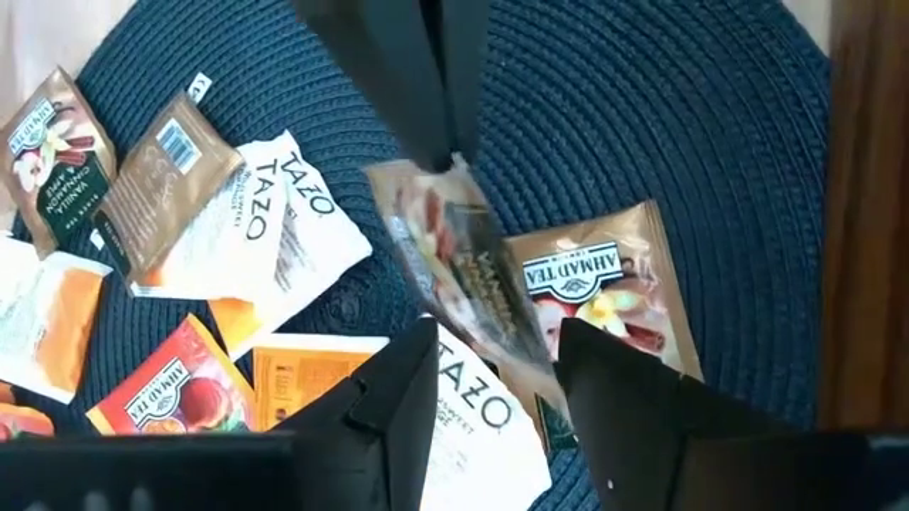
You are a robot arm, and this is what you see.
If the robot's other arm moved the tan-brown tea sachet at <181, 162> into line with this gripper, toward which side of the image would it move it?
right
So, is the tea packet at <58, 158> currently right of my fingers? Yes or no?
no
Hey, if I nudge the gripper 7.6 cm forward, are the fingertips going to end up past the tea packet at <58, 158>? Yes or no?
no
